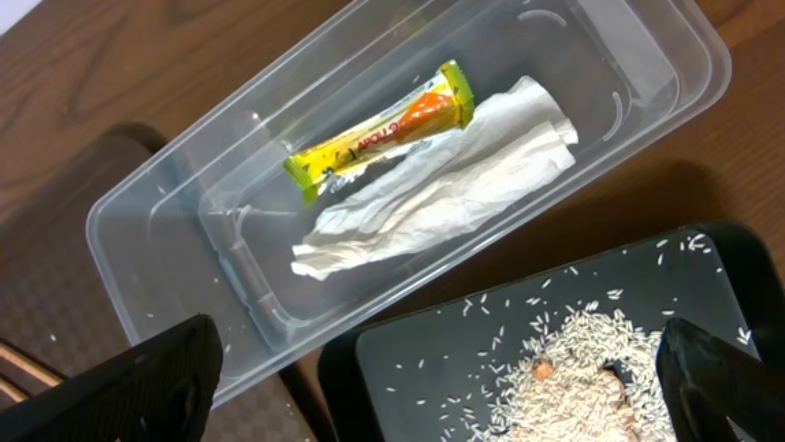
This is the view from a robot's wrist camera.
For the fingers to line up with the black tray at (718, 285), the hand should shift 17.3 centimetres right.
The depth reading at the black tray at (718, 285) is 26.8 centimetres.
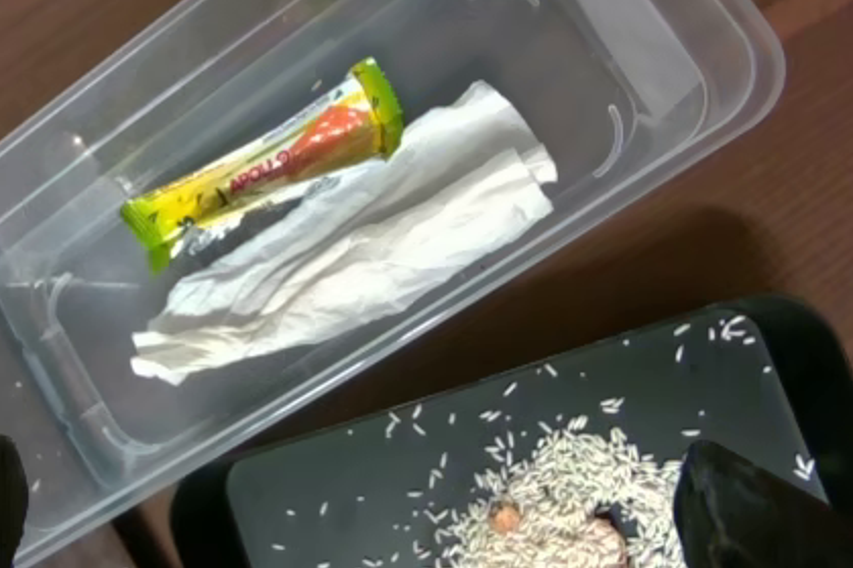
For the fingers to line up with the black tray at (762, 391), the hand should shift 17.1 centimetres right.
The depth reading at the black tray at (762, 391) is 26.9 centimetres.
